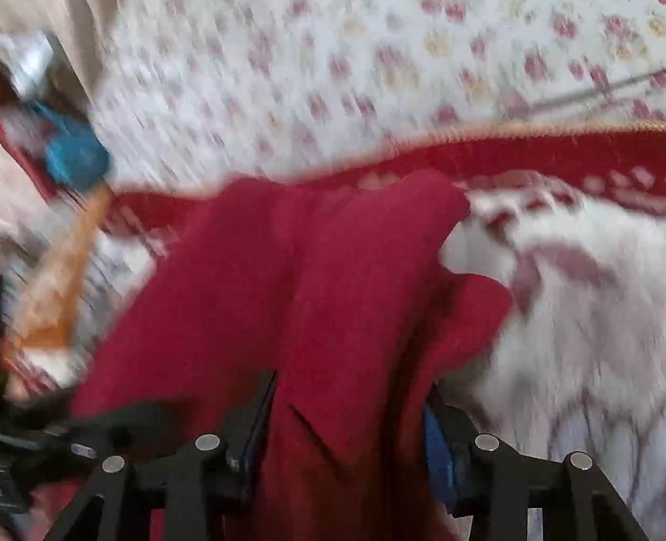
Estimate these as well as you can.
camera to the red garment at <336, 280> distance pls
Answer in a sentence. The camera is 12.0 cm from the red garment at <336, 280>.
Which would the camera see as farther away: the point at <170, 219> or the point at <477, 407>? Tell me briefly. Looks like the point at <170, 219>.
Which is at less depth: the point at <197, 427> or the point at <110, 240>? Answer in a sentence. It's the point at <197, 427>.
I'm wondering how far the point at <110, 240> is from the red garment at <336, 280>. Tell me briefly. About 58.8 cm.
